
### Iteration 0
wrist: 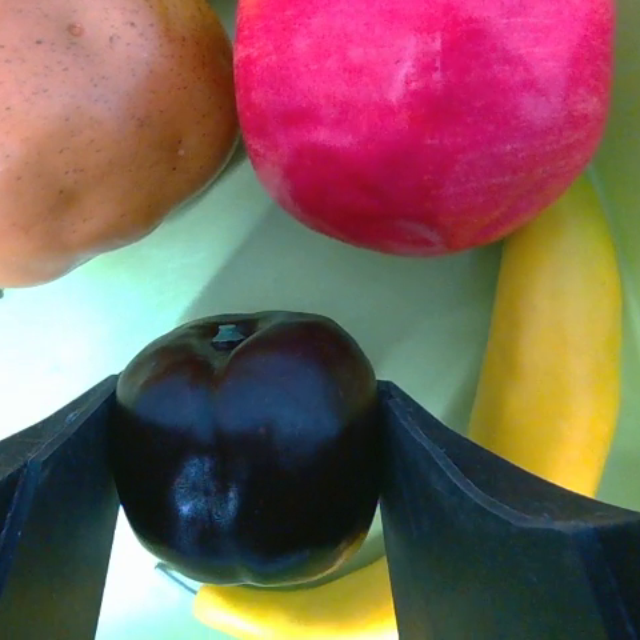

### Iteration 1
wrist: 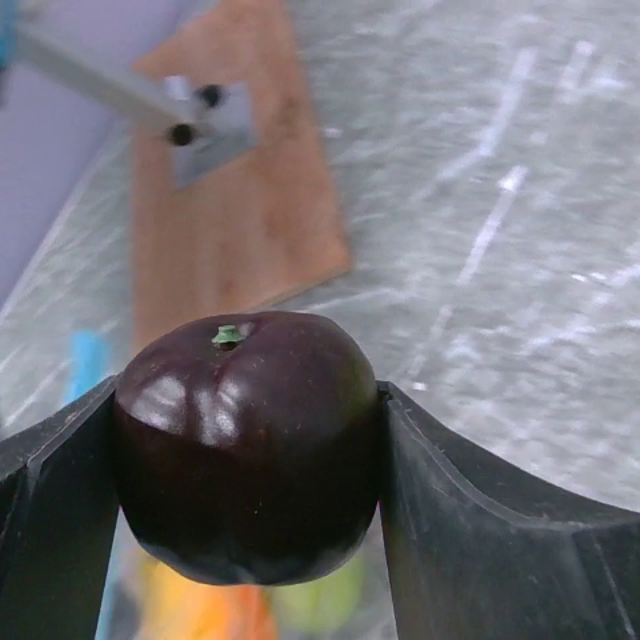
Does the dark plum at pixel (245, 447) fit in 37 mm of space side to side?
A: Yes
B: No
B
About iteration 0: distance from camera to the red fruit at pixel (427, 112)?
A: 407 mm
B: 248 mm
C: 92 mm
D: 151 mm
C
